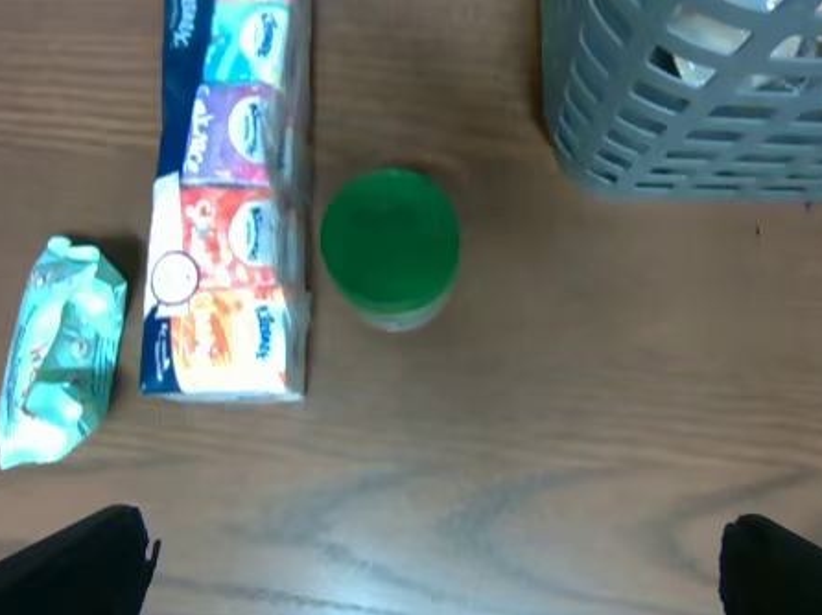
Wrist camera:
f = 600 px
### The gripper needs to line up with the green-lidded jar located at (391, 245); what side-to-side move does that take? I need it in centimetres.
From here, 2.0 cm to the left.

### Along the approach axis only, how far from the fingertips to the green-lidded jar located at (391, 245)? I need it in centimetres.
Looks like 19.6 cm.

